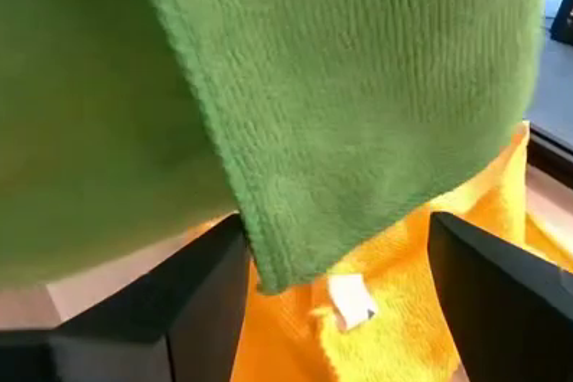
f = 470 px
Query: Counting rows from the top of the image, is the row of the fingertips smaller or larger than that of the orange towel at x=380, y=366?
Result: Smaller
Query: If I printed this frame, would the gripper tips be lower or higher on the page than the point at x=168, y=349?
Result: Higher
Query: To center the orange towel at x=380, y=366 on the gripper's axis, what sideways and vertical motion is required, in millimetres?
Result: Right: 24 mm and down: 101 mm
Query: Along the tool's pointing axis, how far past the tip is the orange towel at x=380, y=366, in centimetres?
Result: 5.9 cm
